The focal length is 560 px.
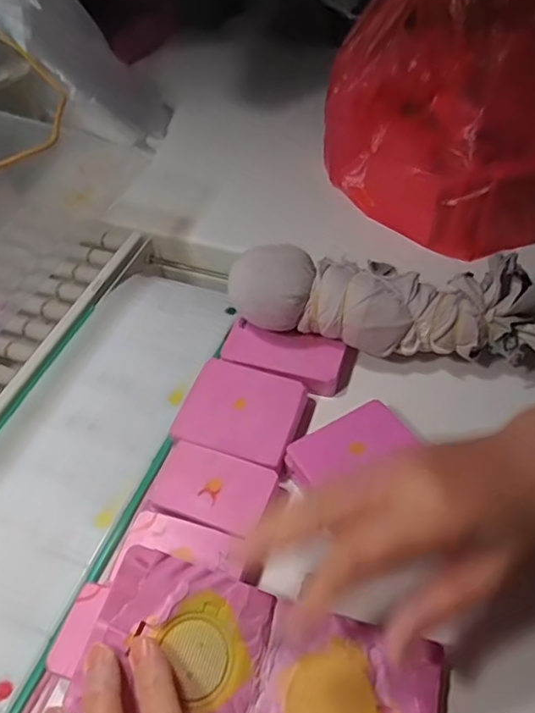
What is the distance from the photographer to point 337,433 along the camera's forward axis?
36.4 cm

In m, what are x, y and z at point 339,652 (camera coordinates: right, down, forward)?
(0.038, 0.153, 0.293)

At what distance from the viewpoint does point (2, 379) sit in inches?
17.39

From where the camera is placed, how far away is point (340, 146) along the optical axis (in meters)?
0.523

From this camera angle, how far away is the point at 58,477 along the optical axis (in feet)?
1.219

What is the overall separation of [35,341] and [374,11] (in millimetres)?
403

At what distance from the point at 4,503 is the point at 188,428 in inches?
4.81

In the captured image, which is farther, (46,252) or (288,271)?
(46,252)

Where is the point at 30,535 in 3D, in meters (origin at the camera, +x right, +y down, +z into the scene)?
(-0.143, 0.108, 0.349)

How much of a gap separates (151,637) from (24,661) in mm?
84

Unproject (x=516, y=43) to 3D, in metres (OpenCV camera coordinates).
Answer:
(0.192, -0.241, 0.415)

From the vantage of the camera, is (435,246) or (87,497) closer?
(87,497)

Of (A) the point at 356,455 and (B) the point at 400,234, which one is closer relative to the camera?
(A) the point at 356,455

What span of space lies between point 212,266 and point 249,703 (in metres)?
0.356

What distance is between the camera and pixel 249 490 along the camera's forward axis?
345 millimetres

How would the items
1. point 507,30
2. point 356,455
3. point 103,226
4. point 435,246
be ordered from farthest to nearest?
point 103,226 → point 435,246 → point 507,30 → point 356,455

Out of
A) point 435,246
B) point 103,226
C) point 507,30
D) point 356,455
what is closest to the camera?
point 356,455

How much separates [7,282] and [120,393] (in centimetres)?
19.3

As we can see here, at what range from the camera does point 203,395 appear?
15.47 inches

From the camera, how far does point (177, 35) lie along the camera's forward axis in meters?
0.816

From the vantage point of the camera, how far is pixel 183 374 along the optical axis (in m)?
0.414

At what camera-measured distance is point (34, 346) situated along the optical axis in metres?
0.458

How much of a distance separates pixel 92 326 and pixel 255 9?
2.127ft
